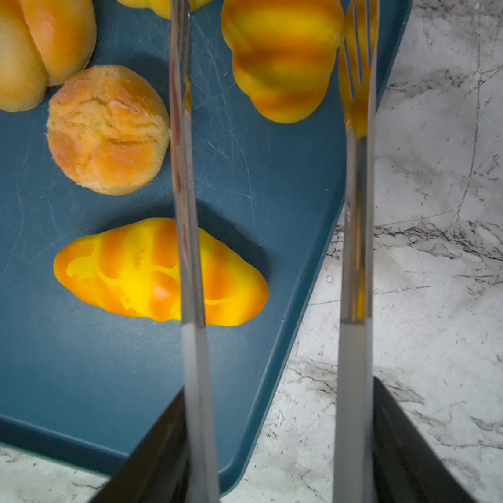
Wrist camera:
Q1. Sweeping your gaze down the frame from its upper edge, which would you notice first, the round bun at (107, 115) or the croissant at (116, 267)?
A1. the round bun

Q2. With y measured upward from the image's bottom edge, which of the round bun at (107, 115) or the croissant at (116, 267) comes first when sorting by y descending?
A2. the round bun

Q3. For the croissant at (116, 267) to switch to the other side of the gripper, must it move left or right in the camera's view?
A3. right

